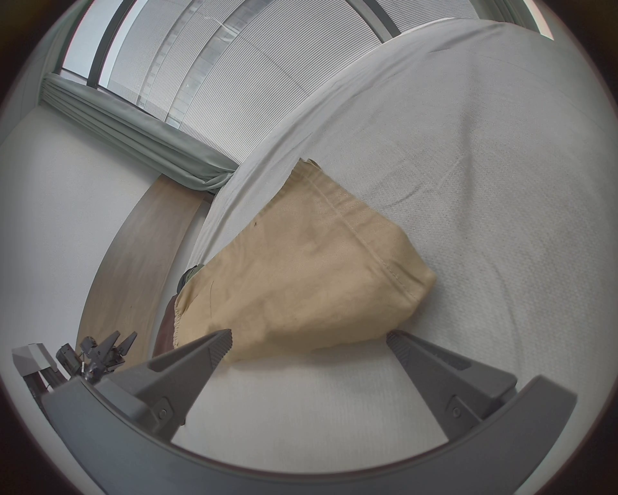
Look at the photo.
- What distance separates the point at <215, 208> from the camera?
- 35.9 in or so.
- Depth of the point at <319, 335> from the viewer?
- Estimated at 3.7 in.
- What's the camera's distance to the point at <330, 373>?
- The point at <330, 373> sits about 4.0 in away.
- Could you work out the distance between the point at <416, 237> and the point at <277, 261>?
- 5.3 in or so.
